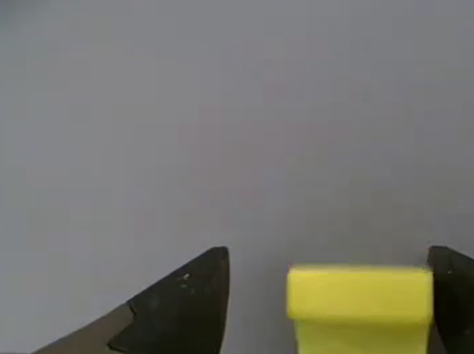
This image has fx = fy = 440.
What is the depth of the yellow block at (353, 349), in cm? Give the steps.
True size: about 2.9 cm
Endpoints: (297, 349), (427, 349)
Apparent size = 427 - 297 = 130 px
Distance = focal length * true size / apparent size = 440 * 2.9 / 130 = 9.8 cm
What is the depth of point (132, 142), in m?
0.13
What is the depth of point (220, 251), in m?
0.10
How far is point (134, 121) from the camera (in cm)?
13.5
